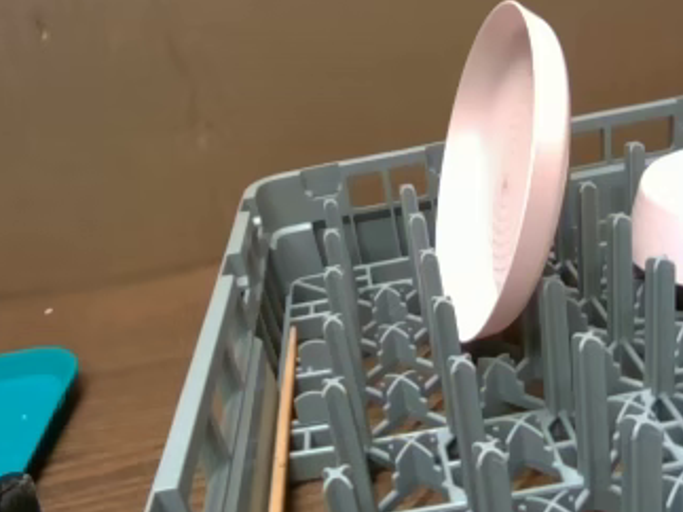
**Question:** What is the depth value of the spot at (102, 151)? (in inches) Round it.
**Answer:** 24

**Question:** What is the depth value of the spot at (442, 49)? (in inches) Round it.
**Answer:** 22

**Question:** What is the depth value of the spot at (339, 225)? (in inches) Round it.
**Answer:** 20

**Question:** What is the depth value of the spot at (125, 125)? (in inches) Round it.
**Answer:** 24

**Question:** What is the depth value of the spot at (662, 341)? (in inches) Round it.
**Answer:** 13

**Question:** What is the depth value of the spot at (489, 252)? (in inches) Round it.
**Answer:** 16

